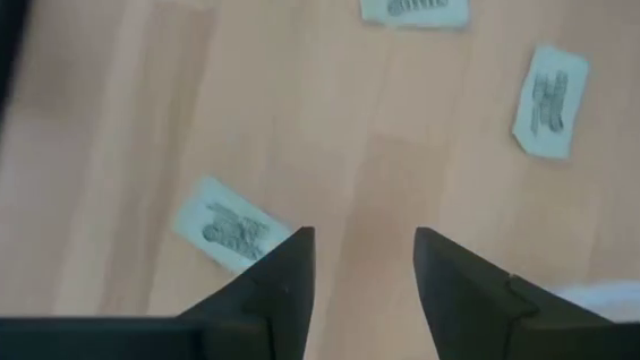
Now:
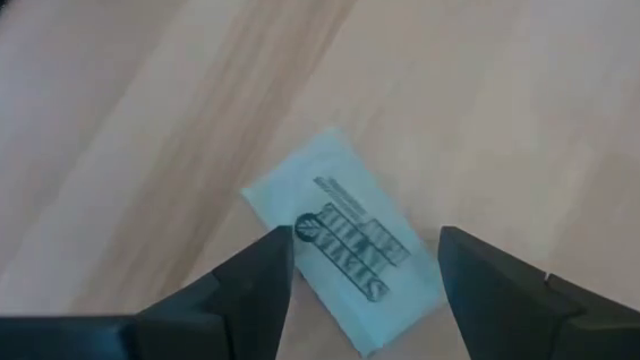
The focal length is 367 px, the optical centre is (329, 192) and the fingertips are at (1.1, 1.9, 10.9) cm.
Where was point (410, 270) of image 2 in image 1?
[273, 238]
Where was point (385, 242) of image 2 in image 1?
[255, 228]
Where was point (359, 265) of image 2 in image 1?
[245, 245]
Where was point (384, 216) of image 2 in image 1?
[249, 213]
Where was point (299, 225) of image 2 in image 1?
[205, 234]
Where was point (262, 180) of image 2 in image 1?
[177, 216]
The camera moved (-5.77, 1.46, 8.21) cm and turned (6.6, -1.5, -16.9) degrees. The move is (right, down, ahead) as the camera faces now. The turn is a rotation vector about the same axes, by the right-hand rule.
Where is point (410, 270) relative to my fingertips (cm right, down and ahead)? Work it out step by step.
In image 1: (273, 238)
Lens distortion: small
Without the rotation = (273, 238) rotated by (-6.6, 1.5, 16.9) degrees = (264, 264)
Shift in x = 264 - 410 = -146 px
Pixels from centre = 264 - 329 = -65 px
Depth = (focal length * move right - pixels from centre * move ahead) / shift = (367 * (-5.77) - (-65) * 8.21) / (-146) = (-2117.59 - (-533.65)) / (-146) = -1583.94 / (-146) = 10.8 cm
Right of the camera = (x - centre x) * depth / focal length = (410 - 329) * 10.8 / 367 = 2.4 cm
Down from the camera = (y - centre y) * depth / focal length = (270 - 192) * 10.8 / 367 = 2.3 cm
From the fingertips = (right, down, depth) - fingertips = (2.4, 2.3, 10.8) - (1.1, 1.9, 10.9) = (1.3, 0.4, -0.1) cm
Between the fingers? yes
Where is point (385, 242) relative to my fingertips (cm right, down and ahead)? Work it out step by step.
In image 1: (255, 228)
Lens distortion: small
Without the rotation = (255, 228) rotated by (-6.6, 1.5, 16.9) degrees = (250, 248)
Shift in x = 250 - 385 = -135 px
Pixels from centre = 250 - 329 = -79 px
Depth = (focal length * move right - pixels from centre * move ahead) / shift = (367 * (-5.77) - (-79) * 8.21) / (-135) = (-2117.59 - (-648.59)) / (-135) = -1469 / (-135) = 10.9 cm
Right of the camera = (x - centre x) * depth / focal length = (385 - 329) * 10.9 / 367 = 1.7 cm
Down from the camera = (y - centre y) * depth / focal length = (242 - 192) * 10.9 / 367 = 1.5 cm
From the fingertips = (right, down, depth) - fingertips = (1.7, 1.5, 10.9) - (1.1, 1.9, 10.9) = (0.6, -0.4, 0.0) cm
Between the fingers? yes
